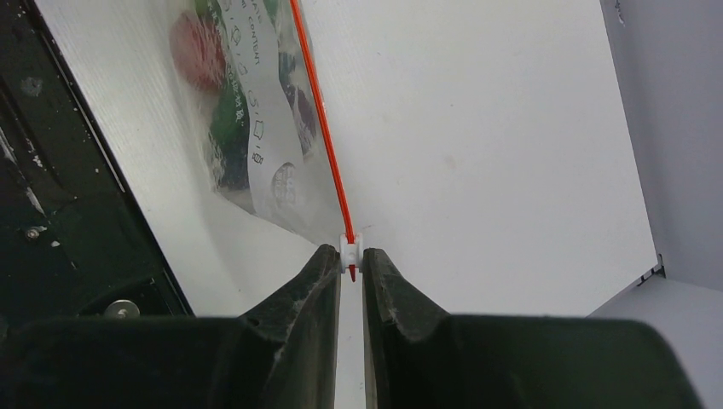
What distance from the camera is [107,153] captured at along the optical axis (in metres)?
0.345

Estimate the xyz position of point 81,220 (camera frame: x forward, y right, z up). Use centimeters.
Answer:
(33.9, -25.8, -1.6)

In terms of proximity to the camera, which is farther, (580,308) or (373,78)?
(580,308)

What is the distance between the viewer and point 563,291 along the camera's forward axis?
0.572 meters

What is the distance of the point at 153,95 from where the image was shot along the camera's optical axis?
356mm

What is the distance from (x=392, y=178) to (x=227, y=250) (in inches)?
8.17

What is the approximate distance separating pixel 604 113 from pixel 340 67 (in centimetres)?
43.9

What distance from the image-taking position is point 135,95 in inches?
13.79

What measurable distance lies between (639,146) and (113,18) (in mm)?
760

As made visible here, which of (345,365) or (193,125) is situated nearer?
(193,125)

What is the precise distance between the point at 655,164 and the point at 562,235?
0.770 feet

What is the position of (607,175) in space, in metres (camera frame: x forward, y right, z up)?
(0.590, 0.403, 0.045)

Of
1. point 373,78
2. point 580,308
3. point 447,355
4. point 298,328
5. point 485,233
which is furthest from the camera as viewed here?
point 580,308

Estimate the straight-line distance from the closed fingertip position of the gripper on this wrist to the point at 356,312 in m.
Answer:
0.319

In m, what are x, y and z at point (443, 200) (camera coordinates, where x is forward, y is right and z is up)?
(0.481, 0.111, 0.003)

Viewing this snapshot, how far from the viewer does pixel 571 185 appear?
0.563 m

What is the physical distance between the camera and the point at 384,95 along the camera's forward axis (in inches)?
17.39

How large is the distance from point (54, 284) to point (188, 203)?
0.446 feet

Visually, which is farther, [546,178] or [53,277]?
[546,178]

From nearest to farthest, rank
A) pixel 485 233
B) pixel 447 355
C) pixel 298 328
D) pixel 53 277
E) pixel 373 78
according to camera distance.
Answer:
pixel 447 355 → pixel 298 328 → pixel 53 277 → pixel 373 78 → pixel 485 233

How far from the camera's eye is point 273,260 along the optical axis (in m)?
0.408

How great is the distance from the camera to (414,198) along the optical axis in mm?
465

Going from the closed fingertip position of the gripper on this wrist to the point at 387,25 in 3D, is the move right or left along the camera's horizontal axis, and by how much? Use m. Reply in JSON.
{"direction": "right", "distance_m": 0.037}

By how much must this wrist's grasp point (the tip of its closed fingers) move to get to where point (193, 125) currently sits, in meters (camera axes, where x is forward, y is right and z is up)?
(0.221, -0.164, 0.096)

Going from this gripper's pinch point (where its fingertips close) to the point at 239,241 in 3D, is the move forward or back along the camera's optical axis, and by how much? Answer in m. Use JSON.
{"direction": "forward", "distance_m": 0.244}

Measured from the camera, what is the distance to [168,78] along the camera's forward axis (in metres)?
0.360

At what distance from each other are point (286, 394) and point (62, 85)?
39.8 centimetres
